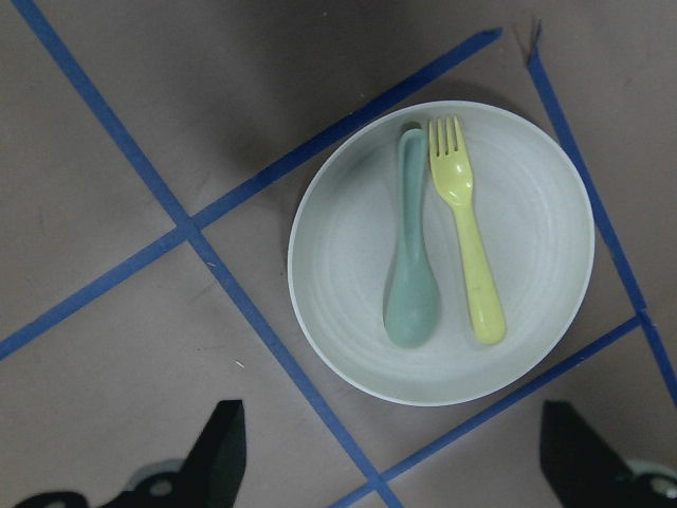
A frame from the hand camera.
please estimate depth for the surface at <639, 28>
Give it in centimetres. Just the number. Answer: 32.7
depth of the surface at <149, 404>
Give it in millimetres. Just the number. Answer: 365
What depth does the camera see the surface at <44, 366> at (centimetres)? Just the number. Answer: 34.6
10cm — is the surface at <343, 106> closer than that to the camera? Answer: Nope
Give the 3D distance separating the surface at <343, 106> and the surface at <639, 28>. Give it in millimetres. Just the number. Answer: 204
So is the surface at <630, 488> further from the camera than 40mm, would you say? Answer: Yep
